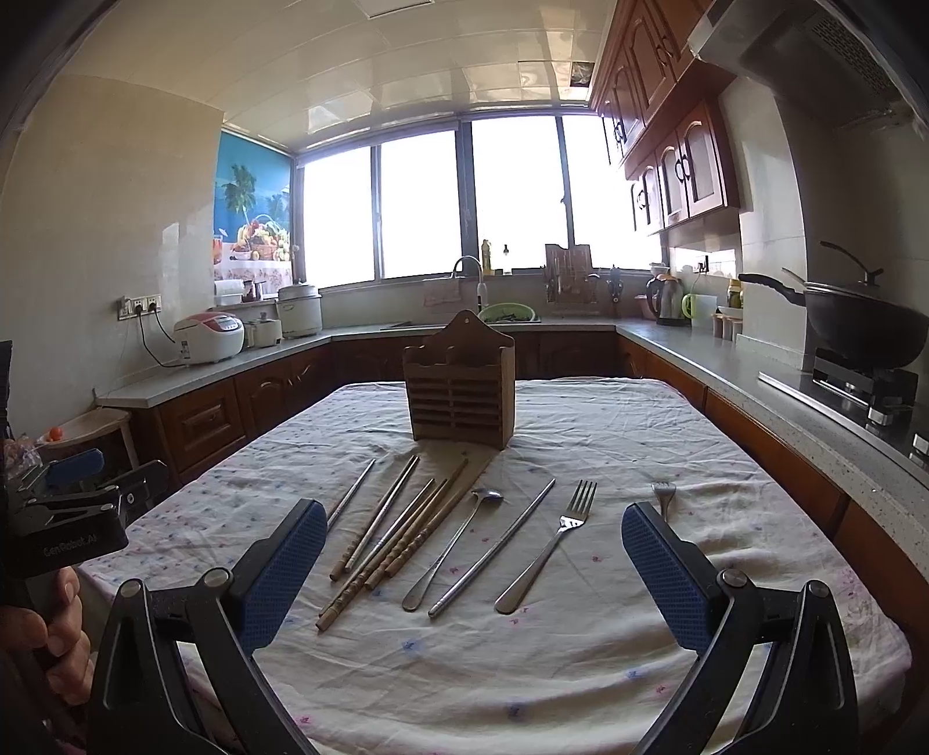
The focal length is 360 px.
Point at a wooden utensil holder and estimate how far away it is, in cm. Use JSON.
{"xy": [460, 386], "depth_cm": 48.4}
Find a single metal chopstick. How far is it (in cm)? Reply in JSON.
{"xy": [487, 557], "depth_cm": 27.8}
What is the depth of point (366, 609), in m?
0.22
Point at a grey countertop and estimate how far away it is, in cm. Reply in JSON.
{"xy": [754, 372], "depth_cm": 60.6}
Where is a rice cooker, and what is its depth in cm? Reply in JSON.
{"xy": [208, 336], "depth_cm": 114.7}
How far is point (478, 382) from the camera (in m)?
0.47
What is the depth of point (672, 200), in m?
1.23
